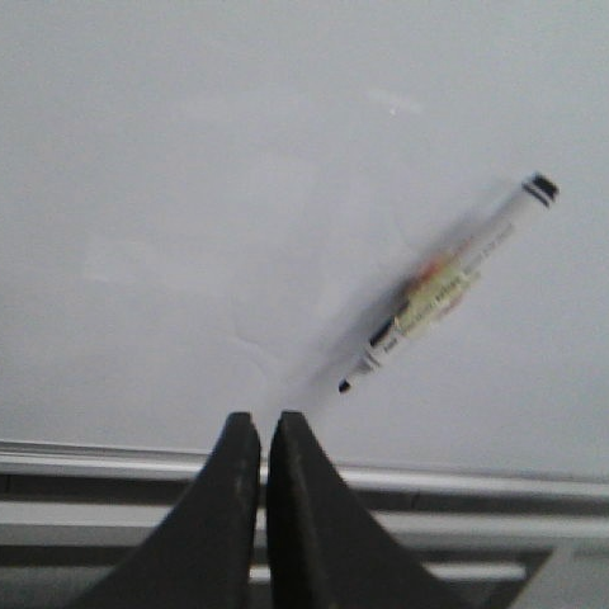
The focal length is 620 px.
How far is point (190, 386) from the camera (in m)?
0.308
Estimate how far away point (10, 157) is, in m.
0.235
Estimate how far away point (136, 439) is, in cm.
32.1
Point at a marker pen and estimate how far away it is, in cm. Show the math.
Position in the image: (438, 288)
Edge pixels: (359, 360), (552, 184)
Size in pixels = sqrt((552 - 359)**2 + (360 - 184)**2) = 261 px
Physical size ~ 12.1 cm
Depth = focal length * physical size / size in pixels = 620 * 12.1 / 261 = 28.7 cm
